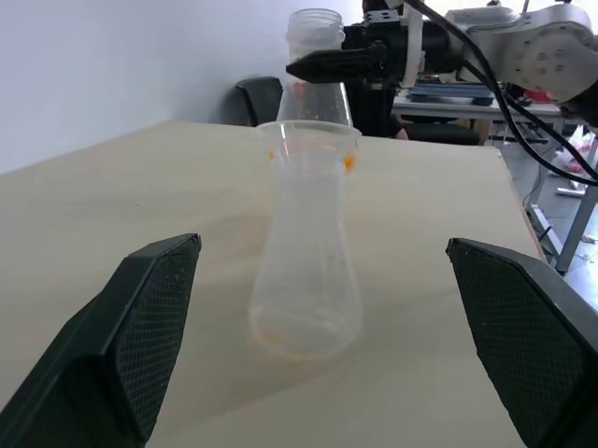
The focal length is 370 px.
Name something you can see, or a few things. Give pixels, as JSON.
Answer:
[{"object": "funnel", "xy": [308, 145]}]

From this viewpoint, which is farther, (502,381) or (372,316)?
(372,316)

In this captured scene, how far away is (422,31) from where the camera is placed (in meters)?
0.274

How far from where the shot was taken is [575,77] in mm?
277

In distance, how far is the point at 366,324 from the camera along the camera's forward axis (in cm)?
27.1

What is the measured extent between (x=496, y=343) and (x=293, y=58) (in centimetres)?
26.7

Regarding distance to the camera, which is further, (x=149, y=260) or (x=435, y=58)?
(x=435, y=58)

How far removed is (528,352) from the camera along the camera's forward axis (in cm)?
6.7

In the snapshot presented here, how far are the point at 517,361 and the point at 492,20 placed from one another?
30.3 centimetres

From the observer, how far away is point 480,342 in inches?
3.30

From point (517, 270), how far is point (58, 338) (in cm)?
8.4

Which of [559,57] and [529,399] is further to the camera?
[559,57]

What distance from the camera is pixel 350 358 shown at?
244 millimetres

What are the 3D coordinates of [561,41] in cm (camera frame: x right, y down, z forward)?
(19.2, -13.5, 26.6)

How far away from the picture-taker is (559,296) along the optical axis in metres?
0.065

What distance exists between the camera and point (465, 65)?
0.284m

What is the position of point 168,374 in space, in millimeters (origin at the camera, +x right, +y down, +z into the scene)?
(-28, 32, 78)

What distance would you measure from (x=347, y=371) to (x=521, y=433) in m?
0.176
